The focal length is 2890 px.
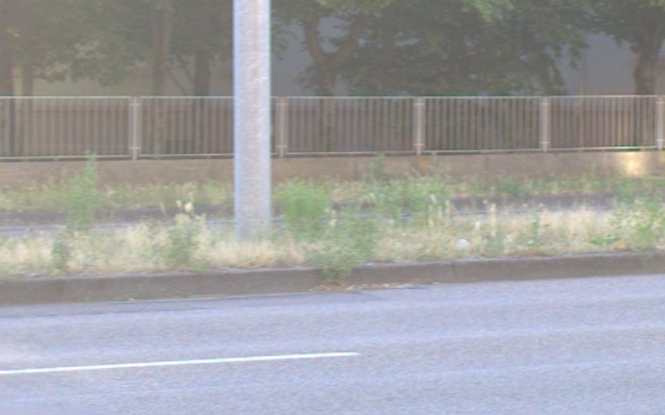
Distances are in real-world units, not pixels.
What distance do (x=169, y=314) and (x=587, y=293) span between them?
3.07 m

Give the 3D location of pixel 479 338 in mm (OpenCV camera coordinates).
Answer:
(813, 720, 15979)

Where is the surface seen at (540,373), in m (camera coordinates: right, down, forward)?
(1.03, 0.82, 14.35)

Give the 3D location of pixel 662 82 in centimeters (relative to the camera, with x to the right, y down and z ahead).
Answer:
(612, -229, 5331)

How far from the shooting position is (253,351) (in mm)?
15256

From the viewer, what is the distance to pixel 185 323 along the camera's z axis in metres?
16.6

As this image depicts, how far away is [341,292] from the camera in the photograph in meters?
18.7

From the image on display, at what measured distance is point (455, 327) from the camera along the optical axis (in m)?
16.8

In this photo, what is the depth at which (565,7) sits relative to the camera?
1710 inches

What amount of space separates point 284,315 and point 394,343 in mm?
1654

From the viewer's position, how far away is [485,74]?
4821 cm

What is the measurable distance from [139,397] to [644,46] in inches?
1614

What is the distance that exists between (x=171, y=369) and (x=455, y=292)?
181 inches

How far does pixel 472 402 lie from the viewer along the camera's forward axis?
13152 millimetres

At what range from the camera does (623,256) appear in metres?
20.3

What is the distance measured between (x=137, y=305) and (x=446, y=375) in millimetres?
3832

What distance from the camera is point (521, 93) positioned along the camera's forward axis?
48253 mm
